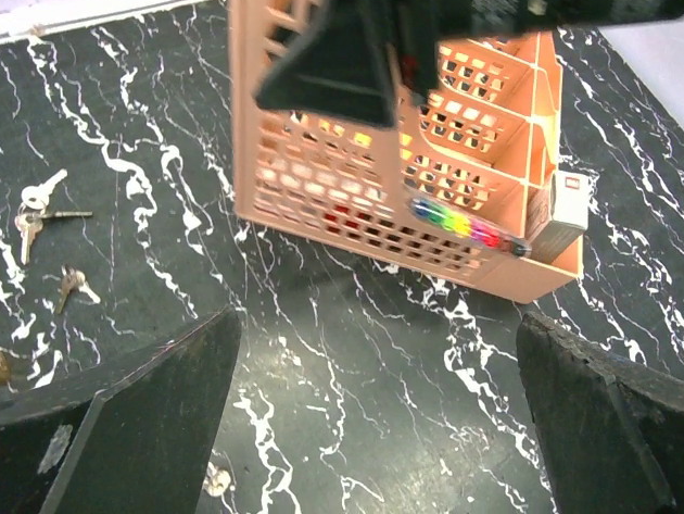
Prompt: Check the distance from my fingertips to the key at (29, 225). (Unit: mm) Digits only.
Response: 391

